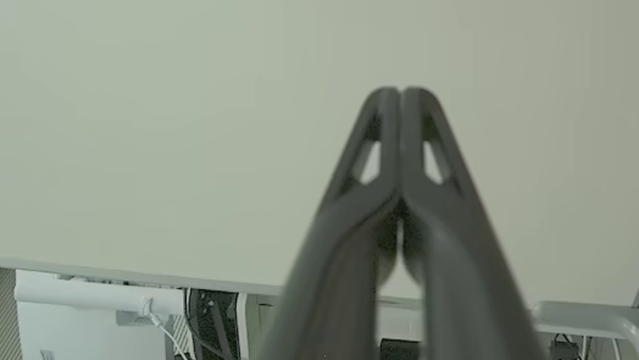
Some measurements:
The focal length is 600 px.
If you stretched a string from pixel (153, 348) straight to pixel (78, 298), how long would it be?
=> As the crow flies, pixel (153, 348) to pixel (78, 298) is 19.9 cm.
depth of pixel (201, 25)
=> By my estimate, pixel (201, 25) is 77.9 cm from the camera.
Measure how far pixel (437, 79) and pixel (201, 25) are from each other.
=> Measured point to point, pixel (437, 79) and pixel (201, 25) are 31.5 cm apart.
